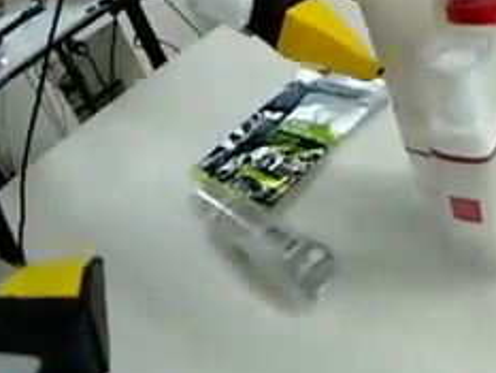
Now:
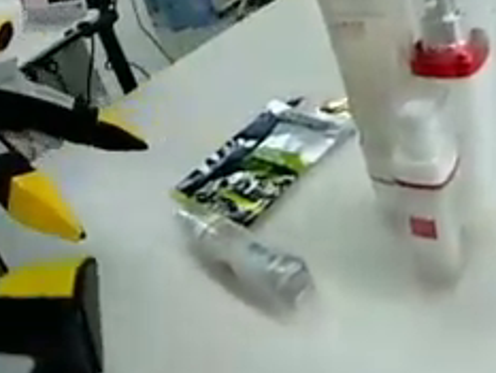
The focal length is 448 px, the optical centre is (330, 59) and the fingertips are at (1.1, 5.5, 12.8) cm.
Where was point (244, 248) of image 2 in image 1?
[263, 233]
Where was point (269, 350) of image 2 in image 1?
[286, 346]
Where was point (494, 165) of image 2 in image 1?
out of view
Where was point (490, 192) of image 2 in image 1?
out of view
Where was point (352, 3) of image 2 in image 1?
out of view
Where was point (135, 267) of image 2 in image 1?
[149, 253]
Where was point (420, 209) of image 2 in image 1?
[462, 187]
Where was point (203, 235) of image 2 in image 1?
[219, 218]
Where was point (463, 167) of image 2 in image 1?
out of view
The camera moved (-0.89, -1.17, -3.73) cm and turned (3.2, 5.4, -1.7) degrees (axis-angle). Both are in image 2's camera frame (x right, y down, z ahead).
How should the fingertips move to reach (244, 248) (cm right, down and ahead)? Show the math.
Same point in image 1: (263, 233)
Lens distortion: significant, but it mostly cancels in the depth
With the camera's turn undone = (263, 233) rotated by (-3.2, -5.4, 1.7) degrees = (211, 263)
Shift in x = 211 − 244 = -33 px
Pixels from centre = 211 − 330 = -119 px
Depth = (focal length × move right − pixels from centre × move ahead) ÷ shift = (448 × (-0.89) − (-119) × (-3.73)) ÷ (-33) = (-398.72 − 443.87) ÷ (-33) = -842.59 ÷ (-33) = 25.5 cm
Right of the camera ≈ -5.3 cm
Down from the camera ≈ 11.7 cm
Offset = (right, down, depth) − fingertips = (-5.3, 11.7, 25.5) − (1.1, 5.5, 12.8) = (-6.4, 6.2, 12.7) cm
Between the fingers? no
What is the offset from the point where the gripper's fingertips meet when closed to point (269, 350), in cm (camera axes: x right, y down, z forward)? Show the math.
Same point in image 1: (286, 346)
Lens distortion: too large to triangulate
Depth ≈ 21.6 cm
Right of the camera ≈ -3.5 cm
Down from the camera ≈ 16.7 cm
Offset = (right, down, depth) − fingertips = (-3.5, 16.7, 21.6) − (1.1, 5.5, 12.8) = (-4.6, 11.2, 8.8) cm
Between the fingers? no
